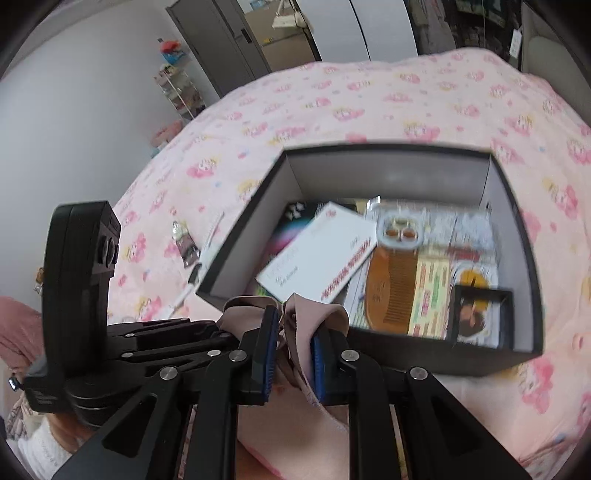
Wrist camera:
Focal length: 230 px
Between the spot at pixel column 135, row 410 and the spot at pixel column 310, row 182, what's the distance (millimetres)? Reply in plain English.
Looks like 339 millimetres.
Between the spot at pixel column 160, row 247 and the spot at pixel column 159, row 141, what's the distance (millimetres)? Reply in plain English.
Looks like 1927 millimetres.
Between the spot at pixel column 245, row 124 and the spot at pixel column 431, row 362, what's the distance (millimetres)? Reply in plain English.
Looks like 783 millimetres.
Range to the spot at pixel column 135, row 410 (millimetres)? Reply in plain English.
The depth is 46 millimetres.
